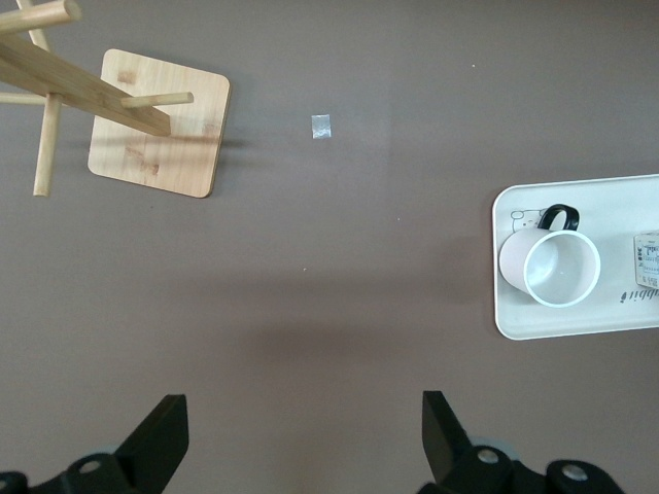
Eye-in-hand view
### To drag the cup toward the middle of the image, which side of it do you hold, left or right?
left

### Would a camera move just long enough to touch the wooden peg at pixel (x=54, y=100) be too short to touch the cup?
yes

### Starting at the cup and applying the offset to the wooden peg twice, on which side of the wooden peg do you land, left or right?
left

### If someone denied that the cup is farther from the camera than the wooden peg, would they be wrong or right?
wrong

